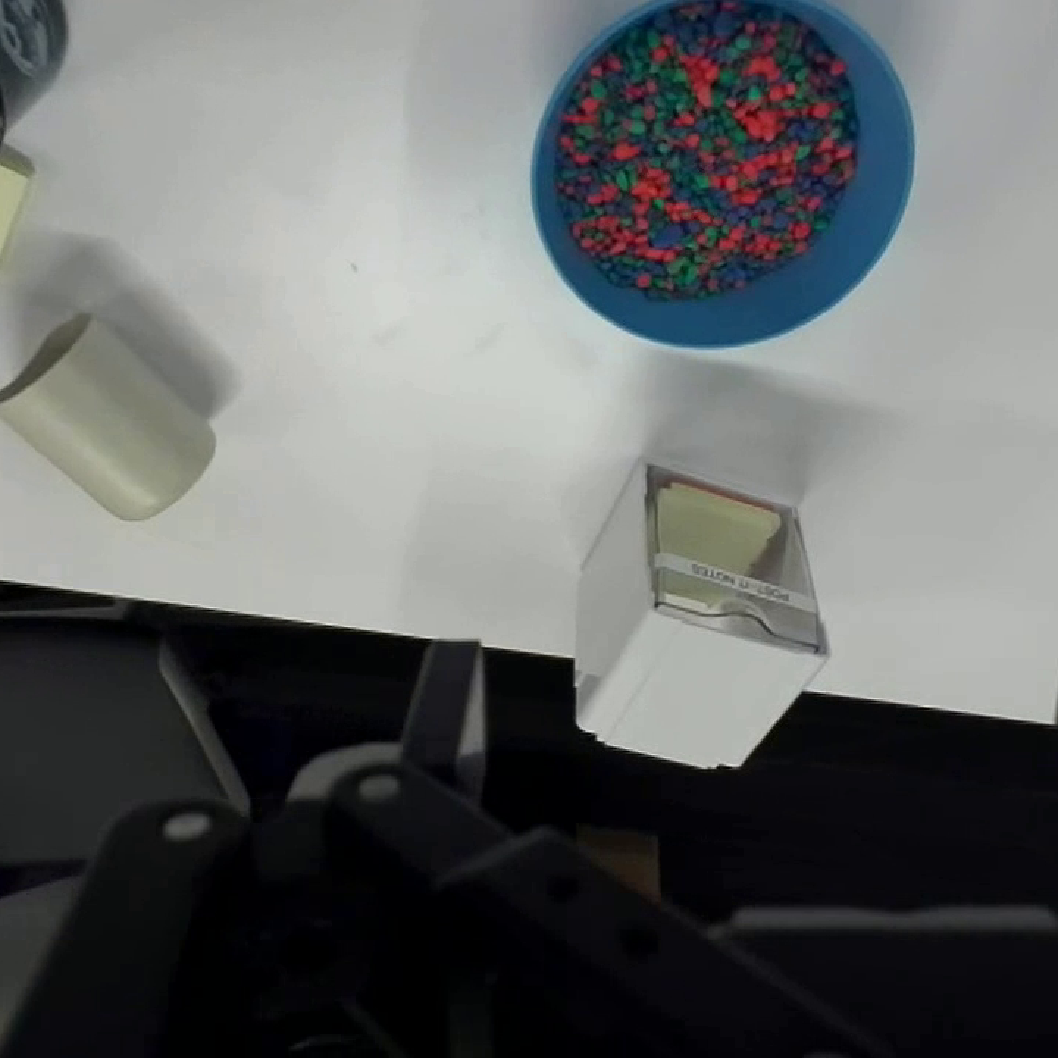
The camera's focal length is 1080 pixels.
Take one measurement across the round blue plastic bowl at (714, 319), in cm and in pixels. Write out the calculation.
Physical size ≈ 17.8 cm
Edges: (532, 174), (911, 174)
Apparent size = 911 - 532 = 379 px
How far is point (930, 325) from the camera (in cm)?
61.6
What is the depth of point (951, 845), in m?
2.157
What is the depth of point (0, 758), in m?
1.284
